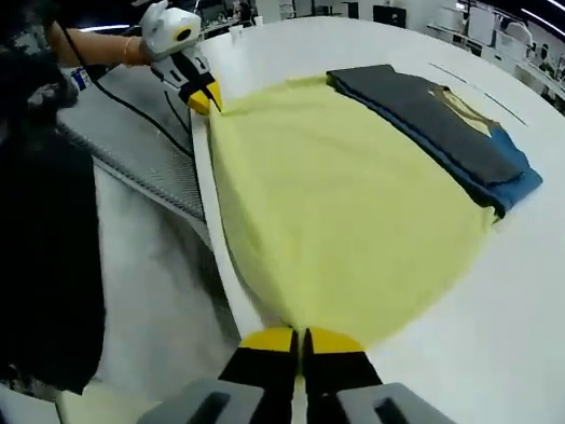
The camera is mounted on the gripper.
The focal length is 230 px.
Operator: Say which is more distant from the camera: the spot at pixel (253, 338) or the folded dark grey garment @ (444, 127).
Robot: The folded dark grey garment @ (444, 127) is further.
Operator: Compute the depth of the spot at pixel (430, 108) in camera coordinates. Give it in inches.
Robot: Looks like 9 in.
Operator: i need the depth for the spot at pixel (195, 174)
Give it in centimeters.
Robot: Looks like 26 cm.
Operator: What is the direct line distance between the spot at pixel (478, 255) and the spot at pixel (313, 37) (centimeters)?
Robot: It comes to 80 cm.
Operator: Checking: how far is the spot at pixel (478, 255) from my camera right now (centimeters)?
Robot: 12 cm or so.
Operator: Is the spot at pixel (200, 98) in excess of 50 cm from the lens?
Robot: no
